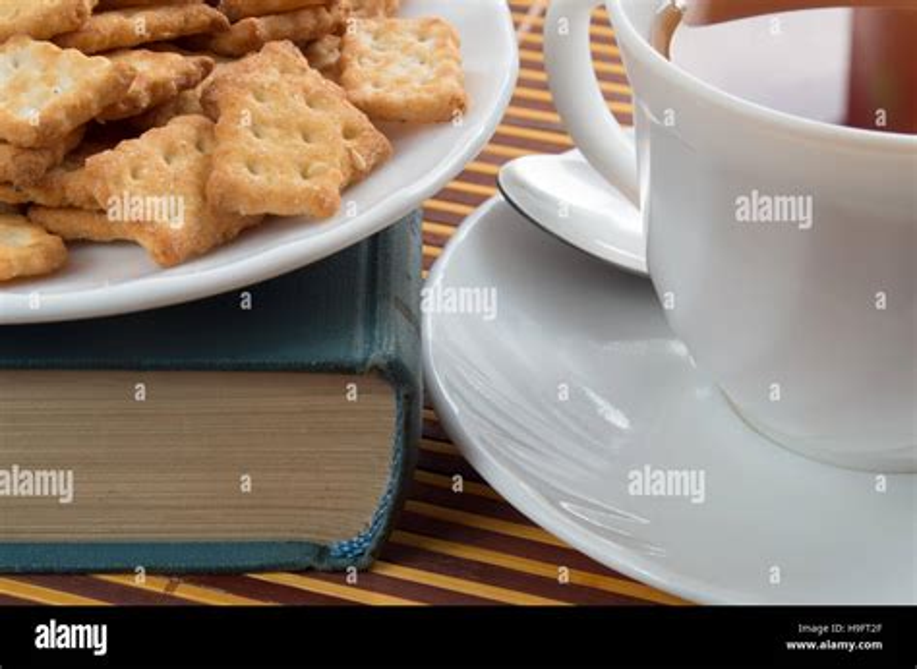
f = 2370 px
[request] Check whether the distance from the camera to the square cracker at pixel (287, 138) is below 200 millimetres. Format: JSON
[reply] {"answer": false}
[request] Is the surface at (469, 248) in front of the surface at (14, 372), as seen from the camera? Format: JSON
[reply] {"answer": false}
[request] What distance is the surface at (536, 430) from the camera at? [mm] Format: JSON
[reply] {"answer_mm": 493}
